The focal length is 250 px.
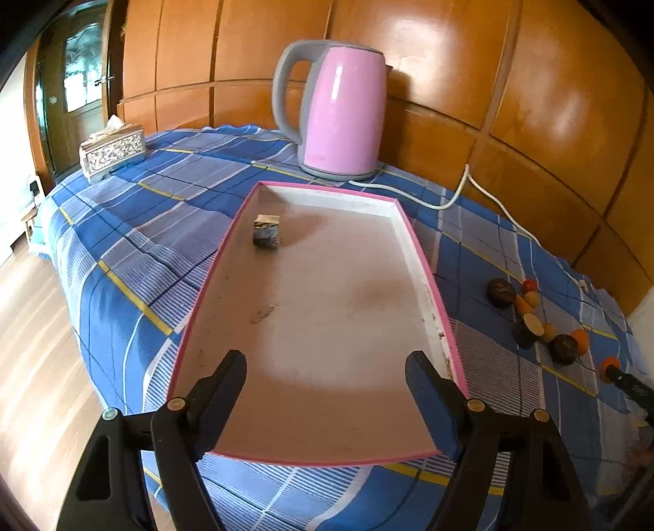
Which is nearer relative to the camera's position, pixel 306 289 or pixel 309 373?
pixel 309 373

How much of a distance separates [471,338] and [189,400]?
0.237 metres

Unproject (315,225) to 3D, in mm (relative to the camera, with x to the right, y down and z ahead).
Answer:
(-11, -68, 288)

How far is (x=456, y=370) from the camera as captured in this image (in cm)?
15.3

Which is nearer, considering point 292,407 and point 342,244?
point 292,407

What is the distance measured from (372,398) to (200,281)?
17.6 cm

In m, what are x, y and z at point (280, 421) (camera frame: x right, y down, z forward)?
(-0.028, 0.087, 0.140)

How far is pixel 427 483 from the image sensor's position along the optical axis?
120 millimetres

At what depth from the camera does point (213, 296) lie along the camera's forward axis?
0.185 metres

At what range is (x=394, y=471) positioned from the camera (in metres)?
0.127

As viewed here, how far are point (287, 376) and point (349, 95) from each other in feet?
1.229

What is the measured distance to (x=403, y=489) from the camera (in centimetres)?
11.8

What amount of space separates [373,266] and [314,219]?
0.319 feet

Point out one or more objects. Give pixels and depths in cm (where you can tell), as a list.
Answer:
- tissue box (113, 149)
- pink kettle (341, 110): 31.3 cm
- pink-rimmed tray (446, 323): 17.9 cm

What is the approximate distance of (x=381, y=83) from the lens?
293 millimetres

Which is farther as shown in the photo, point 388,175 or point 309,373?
point 388,175

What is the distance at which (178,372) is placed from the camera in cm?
12.6

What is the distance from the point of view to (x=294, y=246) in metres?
0.257
